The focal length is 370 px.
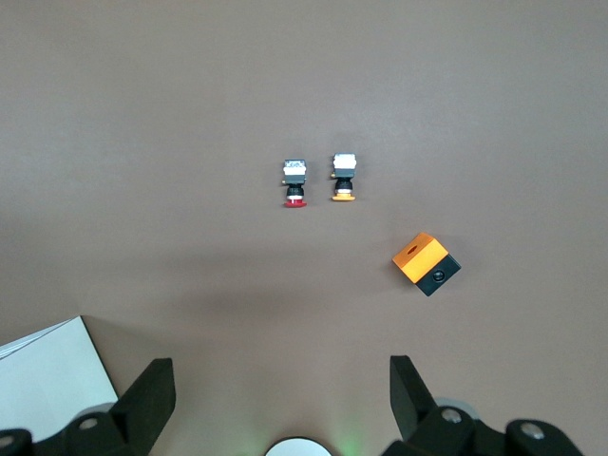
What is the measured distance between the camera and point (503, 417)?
0.69 m

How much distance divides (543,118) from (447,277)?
0.32m

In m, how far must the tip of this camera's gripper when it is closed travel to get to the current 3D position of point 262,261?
0.50

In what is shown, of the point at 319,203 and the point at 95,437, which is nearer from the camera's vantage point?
the point at 95,437

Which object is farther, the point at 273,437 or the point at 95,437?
the point at 273,437

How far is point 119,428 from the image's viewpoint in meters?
0.11

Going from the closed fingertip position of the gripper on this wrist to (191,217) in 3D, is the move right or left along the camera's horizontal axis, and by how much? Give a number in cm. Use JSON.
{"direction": "left", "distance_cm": 19.4}

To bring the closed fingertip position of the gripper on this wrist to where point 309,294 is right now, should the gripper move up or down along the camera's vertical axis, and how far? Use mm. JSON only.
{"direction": "down", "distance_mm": 57}

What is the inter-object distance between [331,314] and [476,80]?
474mm

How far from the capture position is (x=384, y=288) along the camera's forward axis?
662 millimetres

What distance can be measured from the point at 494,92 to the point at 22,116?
813 millimetres

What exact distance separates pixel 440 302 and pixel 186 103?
0.57m

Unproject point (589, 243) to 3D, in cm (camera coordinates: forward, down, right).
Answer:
(63.8, 2.5, 49.6)

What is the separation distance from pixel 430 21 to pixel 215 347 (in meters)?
0.68

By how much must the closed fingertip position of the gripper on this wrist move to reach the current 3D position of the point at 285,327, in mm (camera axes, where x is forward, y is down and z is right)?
(514, 120, -28)

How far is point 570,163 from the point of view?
620 mm

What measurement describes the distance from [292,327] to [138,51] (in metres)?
0.55

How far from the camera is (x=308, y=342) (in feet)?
2.23

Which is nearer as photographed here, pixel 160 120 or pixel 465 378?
pixel 160 120

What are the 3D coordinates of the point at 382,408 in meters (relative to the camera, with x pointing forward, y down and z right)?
(0.695, 0.341, 0.145)

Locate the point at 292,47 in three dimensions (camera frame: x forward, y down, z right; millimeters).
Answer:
(609, -302, -24)

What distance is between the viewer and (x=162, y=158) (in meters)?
0.64

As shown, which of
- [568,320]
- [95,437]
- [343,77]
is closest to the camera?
[95,437]

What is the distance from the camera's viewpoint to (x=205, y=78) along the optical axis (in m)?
0.62

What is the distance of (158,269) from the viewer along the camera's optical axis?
2.195 feet

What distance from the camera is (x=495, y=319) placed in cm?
66.3

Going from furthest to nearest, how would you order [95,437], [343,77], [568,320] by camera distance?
[568,320] > [343,77] > [95,437]
